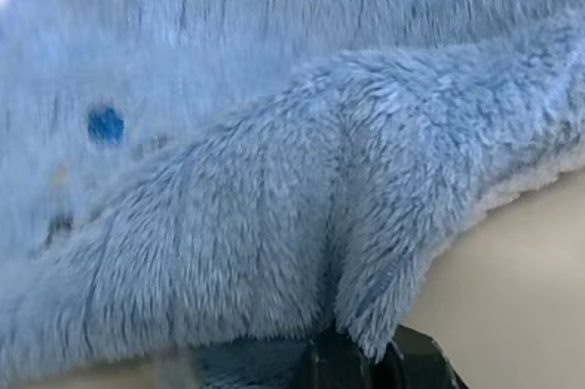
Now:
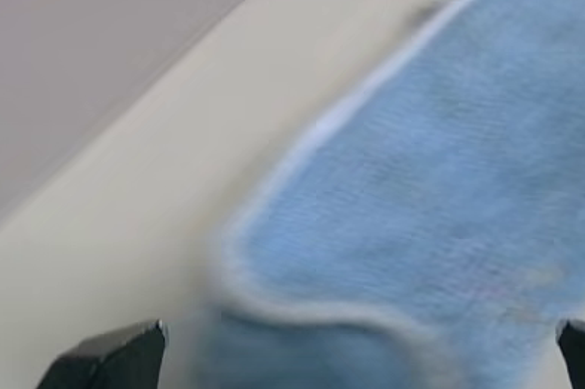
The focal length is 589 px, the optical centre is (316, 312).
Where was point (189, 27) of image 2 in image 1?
out of view
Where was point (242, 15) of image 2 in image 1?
out of view
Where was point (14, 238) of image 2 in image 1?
out of view
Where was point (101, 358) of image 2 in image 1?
on the gripper
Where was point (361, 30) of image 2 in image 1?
out of view
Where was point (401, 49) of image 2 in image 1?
out of view
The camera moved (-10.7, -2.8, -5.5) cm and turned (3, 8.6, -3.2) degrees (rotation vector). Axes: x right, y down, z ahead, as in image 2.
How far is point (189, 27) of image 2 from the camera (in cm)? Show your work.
Match in image 1: out of view, so can't triangulate
Depth by eye ≈ 27.0 cm
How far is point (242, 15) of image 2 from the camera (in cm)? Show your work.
Match in image 1: out of view, so can't triangulate
Depth by eye ≈ 26.8 cm
